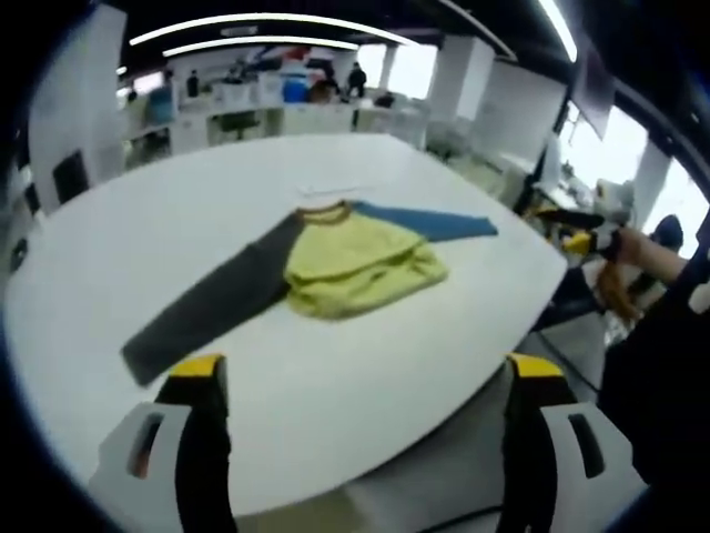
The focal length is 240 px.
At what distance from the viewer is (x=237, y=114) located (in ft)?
7.521

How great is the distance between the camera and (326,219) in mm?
519

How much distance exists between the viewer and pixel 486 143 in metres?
4.079

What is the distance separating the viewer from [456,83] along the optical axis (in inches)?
126.33

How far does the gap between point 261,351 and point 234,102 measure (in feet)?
7.758

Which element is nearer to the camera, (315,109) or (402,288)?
(402,288)

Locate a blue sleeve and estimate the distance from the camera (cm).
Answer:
(427, 221), 59.9 cm

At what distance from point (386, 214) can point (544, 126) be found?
4.679m

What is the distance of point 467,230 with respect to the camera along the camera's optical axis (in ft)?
1.998

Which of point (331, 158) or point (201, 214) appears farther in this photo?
point (331, 158)

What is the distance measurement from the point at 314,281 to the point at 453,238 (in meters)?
0.381

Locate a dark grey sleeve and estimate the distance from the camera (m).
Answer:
[212, 305], 0.311 m

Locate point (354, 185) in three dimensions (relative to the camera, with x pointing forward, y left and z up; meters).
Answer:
(0.677, 0.029, 0.221)

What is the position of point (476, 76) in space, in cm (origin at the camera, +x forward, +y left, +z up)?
(298.1, -207.1, 339.6)

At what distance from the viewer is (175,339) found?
0.827 feet

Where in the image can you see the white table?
(134, 244)

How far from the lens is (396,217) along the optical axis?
582 millimetres

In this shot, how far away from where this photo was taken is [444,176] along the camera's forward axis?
90.9cm

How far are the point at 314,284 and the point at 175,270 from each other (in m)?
0.279

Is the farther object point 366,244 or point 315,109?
point 315,109
